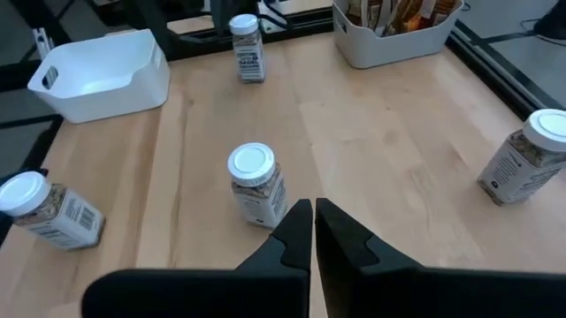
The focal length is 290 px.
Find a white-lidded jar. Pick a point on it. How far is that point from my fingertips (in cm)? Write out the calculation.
Where the fingertips would meet: pixel (312, 208), depth ≈ 10.9 cm
White-lidded jar: pixel (48, 208), depth ≈ 28.5 cm
Forward = object depth - fingertip depth = 28.5 - 10.9 = 17.6 cm
Right of the fingertips ≈ -24.8 cm
Down from the fingertips ≈ 3.0 cm
Straight-line distance = √(forward² + right² + down²) = √(17.6² + (-24.8)² + 3.0²) = 30.6 cm
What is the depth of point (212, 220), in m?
0.35
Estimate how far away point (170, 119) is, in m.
0.48
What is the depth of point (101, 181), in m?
0.41
